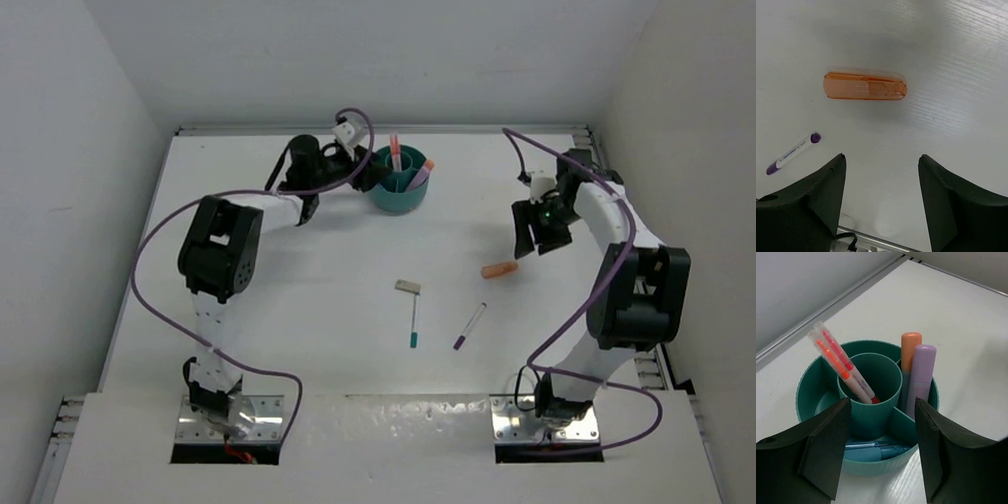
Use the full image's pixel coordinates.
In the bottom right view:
> Give me the range from the camera to the cup at (807, 389).
1. 50.1 centimetres
2. 11.0 centimetres
3. 23.5 centimetres
4. 107.1 centimetres
3.
> Guess how far point (906, 410) is from the lens.
1. 110.6 centimetres
2. 40.1 centimetres
3. 24.2 centimetres
4. 66.6 centimetres
3.
> Tell me the distance from the viewpoint to the lilac cylinder at (923, 365).
1. 46.4 centimetres
2. 21.7 centimetres
3. 10.2 centimetres
4. 4.8 centimetres
2.
> How distant is the cup at (807, 389) from point (1000, 351)?
1. 54.2 centimetres
2. 36.6 centimetres
3. 24.7 centimetres
4. 16.7 centimetres
2.
> The orange cylinder at (910, 349) — depth?
1. 37.8 centimetres
2. 22.7 centimetres
2.
> Distance of point (799, 310) from the lens?
1. 9.1 centimetres
2. 19.8 centimetres
3. 43.4 centimetres
4. 4.1 centimetres
3.
